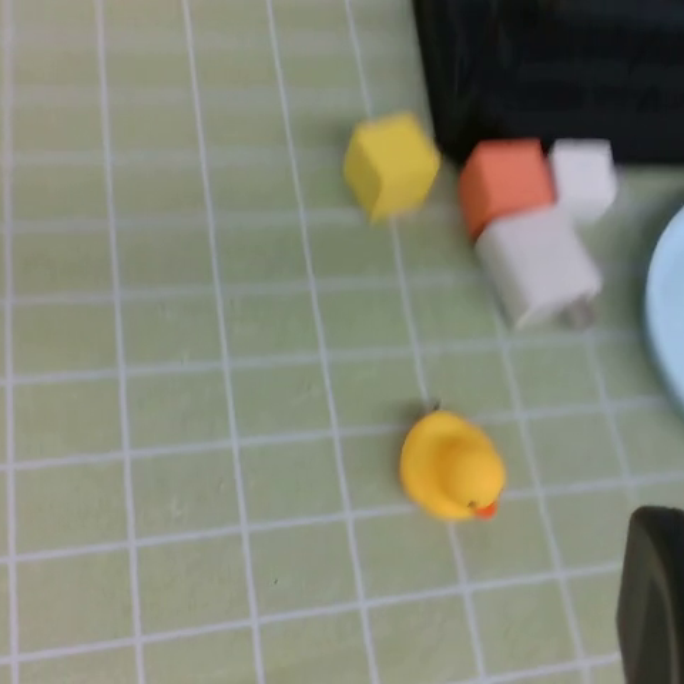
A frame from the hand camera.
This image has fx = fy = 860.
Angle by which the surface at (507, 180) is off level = 3°
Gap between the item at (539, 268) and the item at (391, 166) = 3.5 centimeters
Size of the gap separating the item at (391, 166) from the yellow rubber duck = 11.5 centimeters
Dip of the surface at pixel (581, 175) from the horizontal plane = 2°
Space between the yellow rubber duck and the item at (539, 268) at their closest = 6.9 centimeters
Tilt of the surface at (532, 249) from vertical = 88°
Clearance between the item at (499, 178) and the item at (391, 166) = 1.9 centimeters
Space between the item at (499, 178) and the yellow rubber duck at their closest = 10.8 centimeters
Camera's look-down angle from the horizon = 63°
